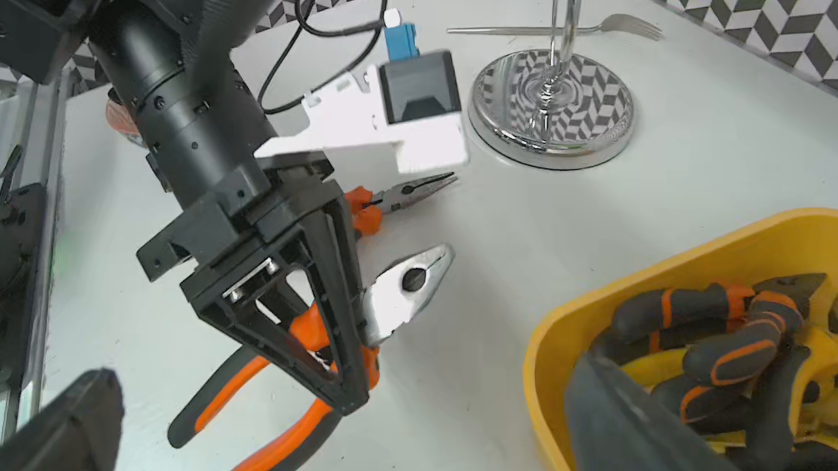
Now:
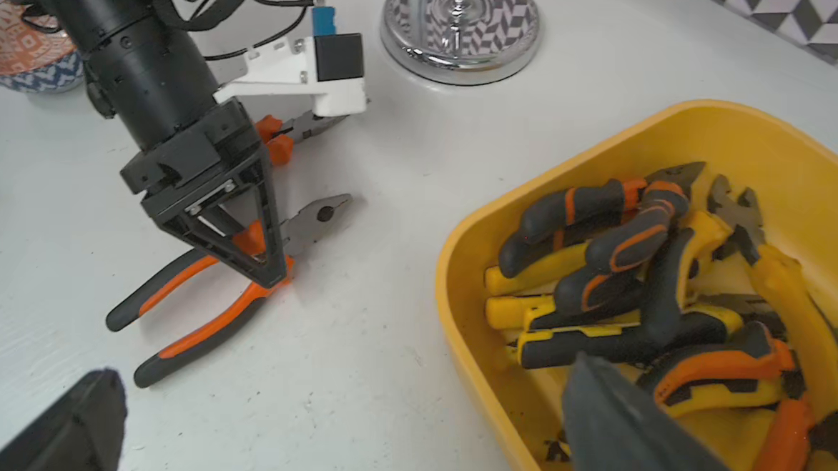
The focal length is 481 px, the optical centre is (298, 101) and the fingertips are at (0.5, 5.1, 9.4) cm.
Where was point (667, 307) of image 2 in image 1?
[777, 431]
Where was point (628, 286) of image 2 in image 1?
[733, 403]
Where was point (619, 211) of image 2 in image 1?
[723, 319]
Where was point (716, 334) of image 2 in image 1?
out of view
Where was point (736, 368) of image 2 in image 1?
out of view
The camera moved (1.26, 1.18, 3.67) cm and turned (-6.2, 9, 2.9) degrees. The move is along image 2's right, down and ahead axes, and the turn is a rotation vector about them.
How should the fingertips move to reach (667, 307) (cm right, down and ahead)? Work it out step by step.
In image 1: (777, 431)
Lens distortion: small, but non-square pixels can throw off triangulation
Depth by eye ~ 23.1 cm
Right of the camera ~ 17.7 cm
Down from the camera ~ 9.3 cm
From the fingertips = (right, down, depth) - fingertips = (17.7, 9.3, 23.1) - (0.5, 5.1, 9.4) = (17.2, 4.2, 13.7) cm
If I closed now, would that point be between the fingertips? no
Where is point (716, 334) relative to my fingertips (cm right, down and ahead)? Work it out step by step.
In image 1: out of view, so can't triangulate
Depth by eye ~ 23.7 cm
Right of the camera ~ 20.6 cm
Down from the camera ~ 10.8 cm
From the fingertips = (right, down, depth) - fingertips = (20.6, 10.8, 23.7) - (0.5, 5.1, 9.4) = (20.1, 5.7, 14.3) cm
If I closed now, would that point be between the fingertips? no
